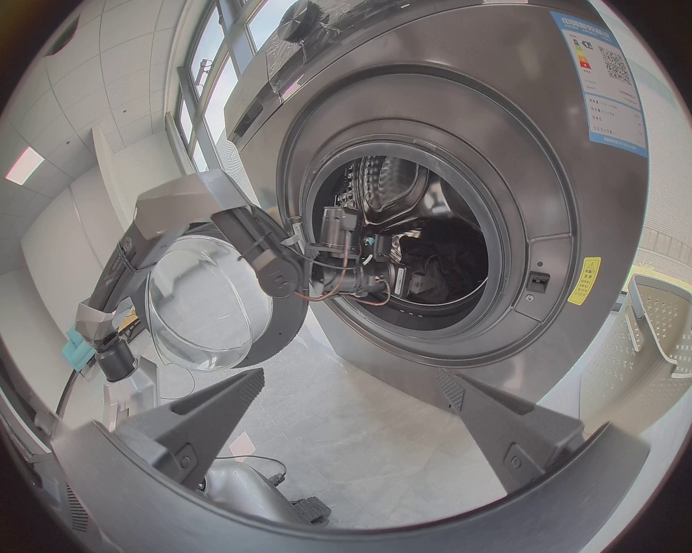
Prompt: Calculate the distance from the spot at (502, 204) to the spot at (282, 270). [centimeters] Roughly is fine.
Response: About 24 cm

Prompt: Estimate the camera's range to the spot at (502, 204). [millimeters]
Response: About 129 mm

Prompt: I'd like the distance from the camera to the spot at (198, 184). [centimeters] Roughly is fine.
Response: About 16 cm

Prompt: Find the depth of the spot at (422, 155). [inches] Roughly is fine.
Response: About 6 in

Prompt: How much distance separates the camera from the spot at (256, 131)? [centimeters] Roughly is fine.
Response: About 25 cm

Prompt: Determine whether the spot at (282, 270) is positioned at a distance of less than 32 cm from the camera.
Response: Yes

